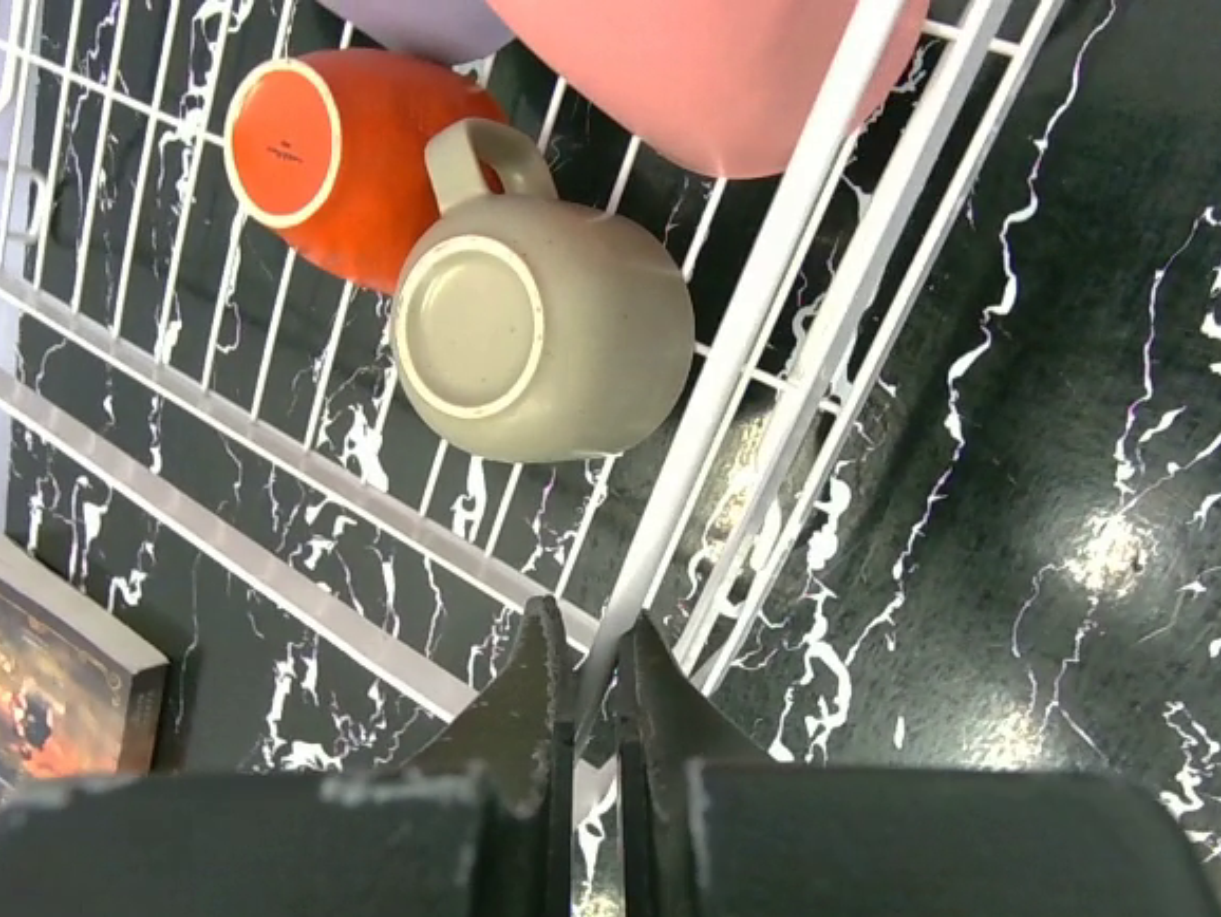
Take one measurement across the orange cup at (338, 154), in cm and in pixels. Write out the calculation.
Real span ≈ 5.4 cm
Edge pixels: (283, 238), (404, 55)
Span in the image = √((404 − 283)² + (238 − 55)²) = 219 px
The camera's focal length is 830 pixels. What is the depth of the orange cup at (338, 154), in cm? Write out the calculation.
Depth = focal length × real span / span in the image = 830 × 5.4 / 219 = 20.5 cm
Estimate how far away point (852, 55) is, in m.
0.102
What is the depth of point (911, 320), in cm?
23.2
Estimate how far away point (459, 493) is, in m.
0.311
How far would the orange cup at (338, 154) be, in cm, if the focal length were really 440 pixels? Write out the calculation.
Depth = focal length × real span / span in the image = 440 × 5.4 / 219 = 10.8 cm
